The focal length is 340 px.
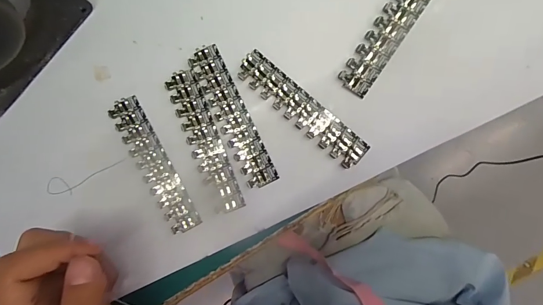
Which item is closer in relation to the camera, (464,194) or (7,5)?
(7,5)

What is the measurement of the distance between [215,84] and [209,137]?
0.129ft

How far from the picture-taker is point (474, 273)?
0.378 m

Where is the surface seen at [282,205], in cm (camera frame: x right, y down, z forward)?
(0.8, 4.0, 25.5)

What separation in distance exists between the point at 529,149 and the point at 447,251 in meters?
0.808

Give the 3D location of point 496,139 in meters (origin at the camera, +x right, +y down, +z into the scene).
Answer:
(0.650, -0.038, 0.977)

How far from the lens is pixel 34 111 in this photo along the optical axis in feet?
0.892

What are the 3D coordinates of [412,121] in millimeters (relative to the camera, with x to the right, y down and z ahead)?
(105, -23, 254)

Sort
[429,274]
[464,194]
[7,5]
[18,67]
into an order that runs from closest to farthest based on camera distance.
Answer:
[7,5] → [18,67] → [429,274] → [464,194]

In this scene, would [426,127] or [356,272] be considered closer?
[426,127]

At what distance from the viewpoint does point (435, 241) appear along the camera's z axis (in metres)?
0.374

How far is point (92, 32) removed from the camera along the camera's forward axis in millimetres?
261

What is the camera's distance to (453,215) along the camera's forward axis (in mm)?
1047

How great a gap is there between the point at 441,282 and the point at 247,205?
9.84 inches

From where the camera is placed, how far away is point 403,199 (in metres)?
0.377

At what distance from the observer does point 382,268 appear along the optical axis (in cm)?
38.7

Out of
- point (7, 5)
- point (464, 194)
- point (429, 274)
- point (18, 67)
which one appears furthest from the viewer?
point (464, 194)

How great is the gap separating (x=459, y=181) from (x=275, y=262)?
32.97 inches

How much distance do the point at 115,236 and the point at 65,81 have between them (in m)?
0.126

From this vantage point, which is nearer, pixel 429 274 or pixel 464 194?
pixel 429 274

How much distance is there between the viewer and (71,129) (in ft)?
0.896

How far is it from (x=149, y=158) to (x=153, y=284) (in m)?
0.101

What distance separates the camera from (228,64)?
0.252 m
